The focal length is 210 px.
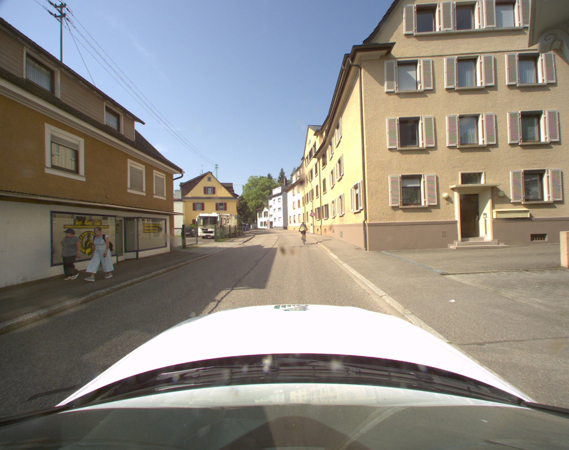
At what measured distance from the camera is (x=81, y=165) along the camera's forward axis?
25.4 feet

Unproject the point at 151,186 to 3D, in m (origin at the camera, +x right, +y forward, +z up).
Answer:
(-7.55, 11.73, 2.01)

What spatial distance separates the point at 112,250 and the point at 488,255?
13.7 m

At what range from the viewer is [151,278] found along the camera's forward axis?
7.42m

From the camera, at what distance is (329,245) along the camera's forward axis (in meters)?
13.7

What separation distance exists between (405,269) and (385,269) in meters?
0.57

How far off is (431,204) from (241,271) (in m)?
9.55

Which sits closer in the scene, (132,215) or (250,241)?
(132,215)

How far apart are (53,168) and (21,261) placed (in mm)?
2913

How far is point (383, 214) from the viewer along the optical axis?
10607 mm

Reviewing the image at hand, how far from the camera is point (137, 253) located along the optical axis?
1049 cm

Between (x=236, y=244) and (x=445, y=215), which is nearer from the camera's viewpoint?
(x=445, y=215)

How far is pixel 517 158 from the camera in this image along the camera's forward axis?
10396mm

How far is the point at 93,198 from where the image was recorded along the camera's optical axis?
321 inches

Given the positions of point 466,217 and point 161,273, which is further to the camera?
point 466,217

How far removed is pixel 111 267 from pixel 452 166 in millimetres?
14875

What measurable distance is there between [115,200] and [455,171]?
52.0ft

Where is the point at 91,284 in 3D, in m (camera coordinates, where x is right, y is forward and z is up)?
(-5.74, 6.20, -1.75)

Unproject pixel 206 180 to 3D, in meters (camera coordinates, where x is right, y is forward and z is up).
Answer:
(-13.63, 35.32, 7.06)

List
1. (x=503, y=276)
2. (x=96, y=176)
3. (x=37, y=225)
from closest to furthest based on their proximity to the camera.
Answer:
(x=503, y=276), (x=37, y=225), (x=96, y=176)

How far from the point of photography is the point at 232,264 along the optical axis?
8.84 metres

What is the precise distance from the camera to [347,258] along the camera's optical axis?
29.7ft

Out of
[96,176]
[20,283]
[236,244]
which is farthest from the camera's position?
[236,244]
